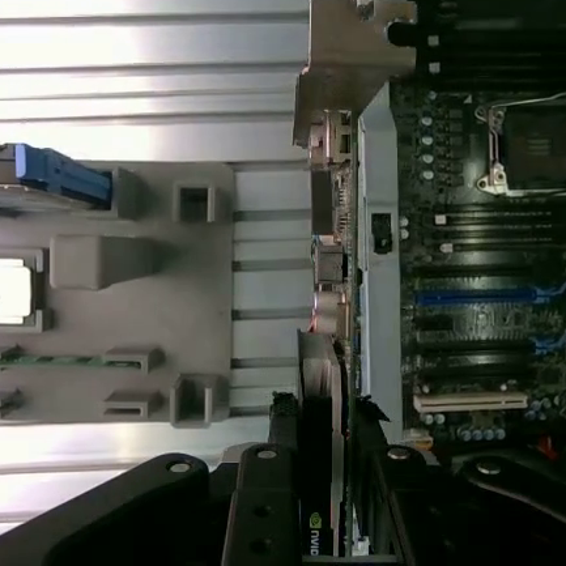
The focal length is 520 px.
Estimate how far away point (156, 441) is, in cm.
42.1
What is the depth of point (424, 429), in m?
0.404
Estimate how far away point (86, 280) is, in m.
0.271
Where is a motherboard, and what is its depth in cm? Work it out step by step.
Position in the image: (557, 160)
Edge pixels: (552, 40), (559, 423)
Size in the image = sqrt((559 - 552)^2 + (423 - 40)^2) = 383 px
True size ≈ 30.3 cm
Depth = focal length * true size / size in the image = 520 * 30.3 / 383 = 41.1 cm
